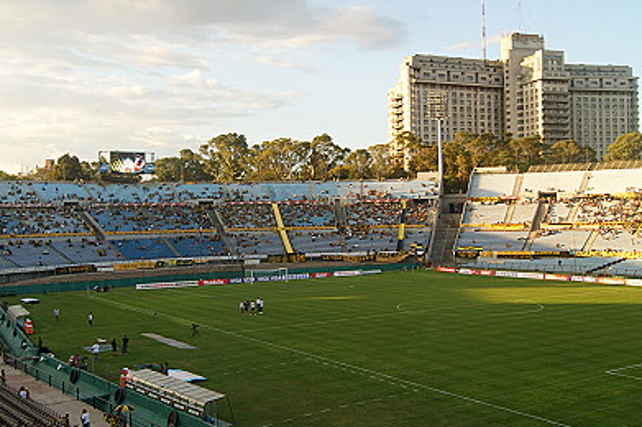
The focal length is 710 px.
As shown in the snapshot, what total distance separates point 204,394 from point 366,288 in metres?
47.7

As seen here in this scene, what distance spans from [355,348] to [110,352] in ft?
46.8

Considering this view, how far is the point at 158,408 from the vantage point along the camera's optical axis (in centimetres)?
2601

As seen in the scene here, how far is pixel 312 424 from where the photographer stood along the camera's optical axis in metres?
26.8

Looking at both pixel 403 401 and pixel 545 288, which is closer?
pixel 403 401

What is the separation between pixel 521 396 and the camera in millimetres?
30058

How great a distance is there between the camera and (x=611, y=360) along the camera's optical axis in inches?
1431

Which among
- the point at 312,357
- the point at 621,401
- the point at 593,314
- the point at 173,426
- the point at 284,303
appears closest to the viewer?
the point at 173,426

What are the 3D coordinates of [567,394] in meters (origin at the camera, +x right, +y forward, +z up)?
(10.32, 30.14, -7.63)

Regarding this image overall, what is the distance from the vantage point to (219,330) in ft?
157

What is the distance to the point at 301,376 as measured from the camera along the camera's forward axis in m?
34.4

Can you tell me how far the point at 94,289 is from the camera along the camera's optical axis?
7370 centimetres

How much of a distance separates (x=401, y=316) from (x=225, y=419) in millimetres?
27560

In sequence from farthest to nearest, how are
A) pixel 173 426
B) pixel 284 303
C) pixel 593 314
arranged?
pixel 284 303 → pixel 593 314 → pixel 173 426

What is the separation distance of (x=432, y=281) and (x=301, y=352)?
40.6 meters

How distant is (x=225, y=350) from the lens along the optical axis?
4087 cm

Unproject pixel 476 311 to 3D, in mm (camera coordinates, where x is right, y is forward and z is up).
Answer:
(11918, 54765, -7503)

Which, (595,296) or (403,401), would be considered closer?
(403,401)

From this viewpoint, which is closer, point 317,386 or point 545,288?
point 317,386

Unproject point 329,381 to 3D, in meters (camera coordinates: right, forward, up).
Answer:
(0.38, 33.36, -7.93)

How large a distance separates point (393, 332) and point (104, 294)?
119ft

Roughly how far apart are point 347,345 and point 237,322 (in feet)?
39.2

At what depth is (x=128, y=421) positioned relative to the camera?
26612 mm
